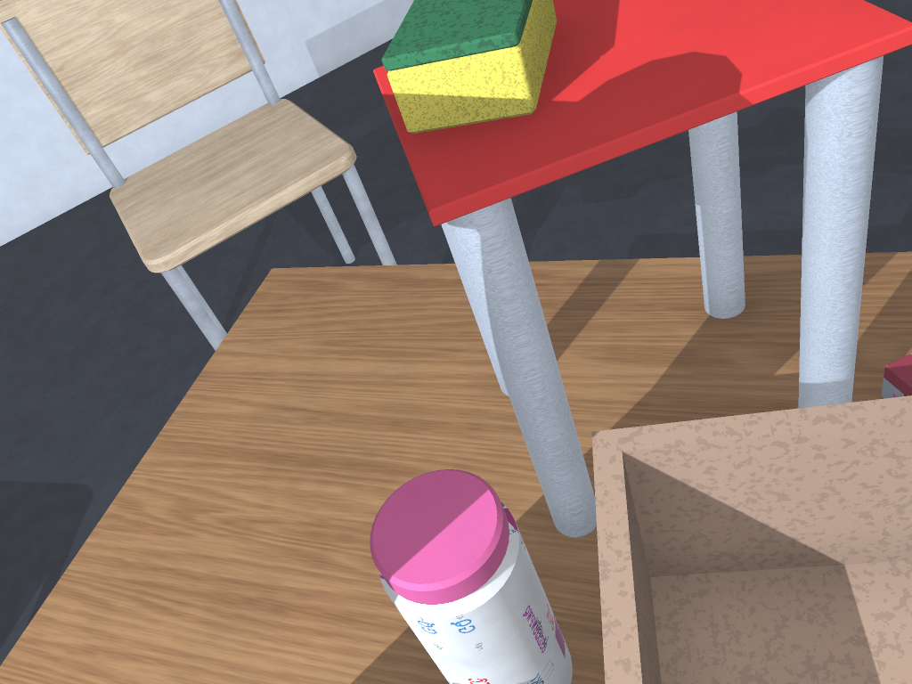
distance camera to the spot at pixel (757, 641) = 39.4 centimeters
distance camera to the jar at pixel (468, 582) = 30.2 centimeters
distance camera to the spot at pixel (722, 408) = 50.6 centimeters
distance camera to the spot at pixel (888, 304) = 52.9 centimeters
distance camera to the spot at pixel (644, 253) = 171.4 centimeters
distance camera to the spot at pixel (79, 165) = 272.2 centimeters
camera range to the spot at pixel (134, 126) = 160.1 centimeters
